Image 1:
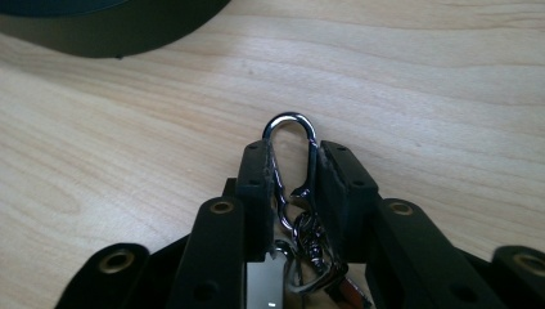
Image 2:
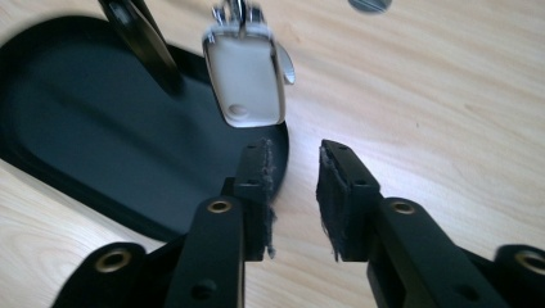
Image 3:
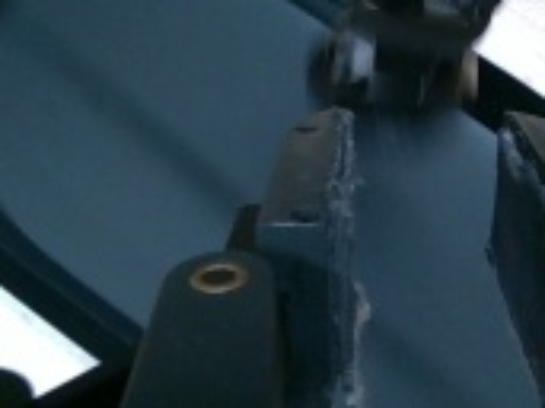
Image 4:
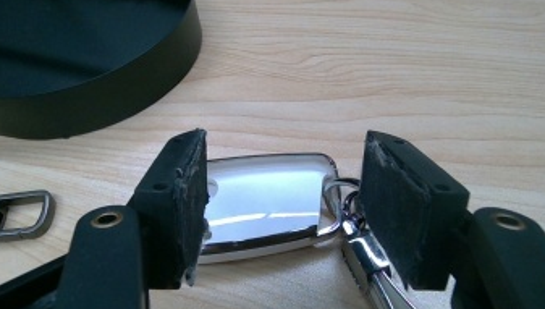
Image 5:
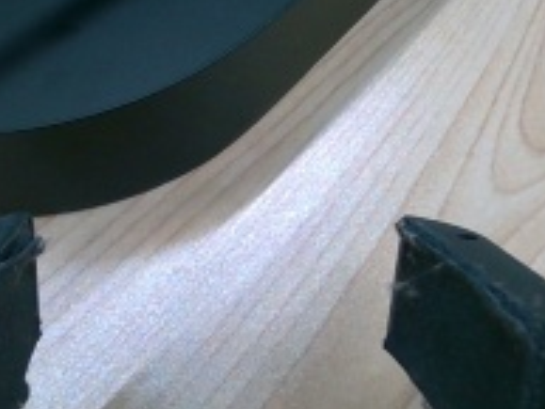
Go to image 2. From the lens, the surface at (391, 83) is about 273 mm away.
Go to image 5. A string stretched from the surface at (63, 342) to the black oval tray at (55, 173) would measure 36 mm.
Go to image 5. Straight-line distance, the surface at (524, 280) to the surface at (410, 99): 86 mm.
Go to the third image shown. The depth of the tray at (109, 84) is 271 mm.
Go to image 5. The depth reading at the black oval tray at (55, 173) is 125 mm.
